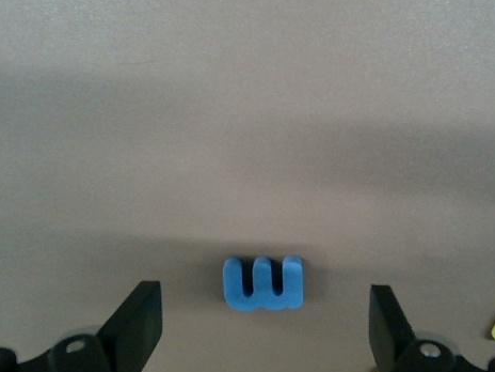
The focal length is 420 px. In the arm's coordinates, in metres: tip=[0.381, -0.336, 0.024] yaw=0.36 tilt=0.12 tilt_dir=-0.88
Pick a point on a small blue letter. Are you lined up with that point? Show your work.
Small blue letter: pixel (262, 283)
Spot straight below the gripper: (266, 277)
Error right in the picture ≈ -0.002 m
Error up in the picture ≈ -0.003 m
Picture right, in the arm's axes = (cos(yaw), sin(yaw)) = (cos(0.36), sin(0.36)) = (0.936, 0.352)
Picture up, in the arm's axes = (-sin(yaw), cos(yaw)) = (-0.352, 0.936)
Move = error right × picture right + error up × picture up = -0.002 × (0.936, 0.352) + (-0.003) × (-0.352, 0.936) = (-0.001, -0.004) m
New position = tip + move = (0.381, -0.336) + (-0.001, -0.004) = (0.380, -0.340) m
Length of the move = √((-0.001)² + (-0.004)²) = 0.004 m
Lined up (within 0.02 m)? 0.004 < 0.02, so yes
